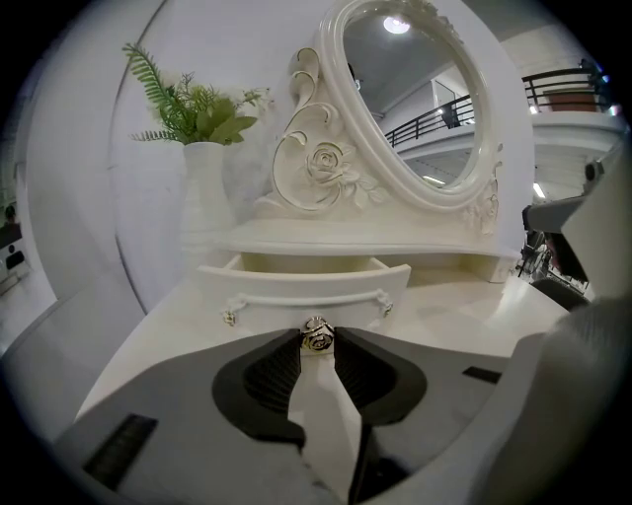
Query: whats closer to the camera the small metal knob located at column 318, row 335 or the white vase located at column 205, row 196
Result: That would be the small metal knob.
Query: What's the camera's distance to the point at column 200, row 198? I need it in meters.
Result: It's roughly 0.157 meters from the lens.
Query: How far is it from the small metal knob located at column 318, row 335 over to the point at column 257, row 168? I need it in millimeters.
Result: Roughly 286 millimeters.
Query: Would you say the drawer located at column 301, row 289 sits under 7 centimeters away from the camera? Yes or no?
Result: No
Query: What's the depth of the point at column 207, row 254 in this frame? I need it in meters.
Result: Maybe 0.167 meters.
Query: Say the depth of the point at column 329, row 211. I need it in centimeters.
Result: The point at column 329, row 211 sits about 26.0 centimeters away.
